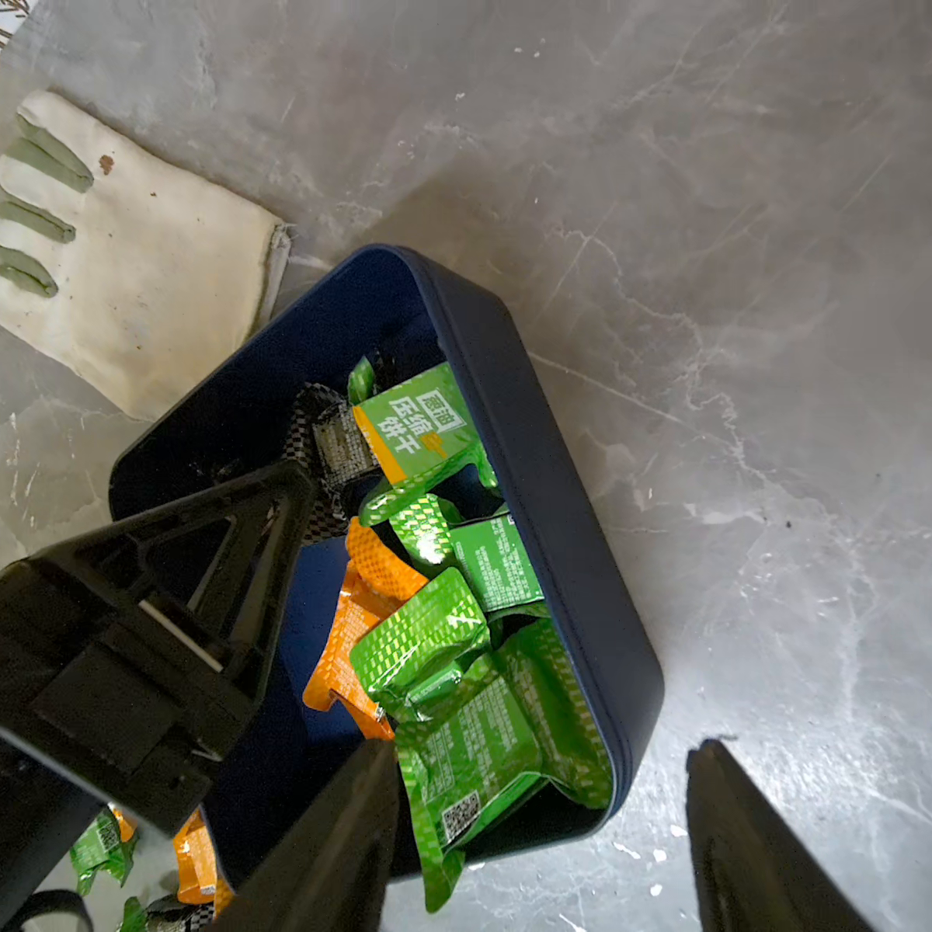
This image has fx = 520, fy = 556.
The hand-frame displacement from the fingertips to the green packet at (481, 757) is 0.016 metres to the left, 0.073 metres down and 0.055 metres forward.
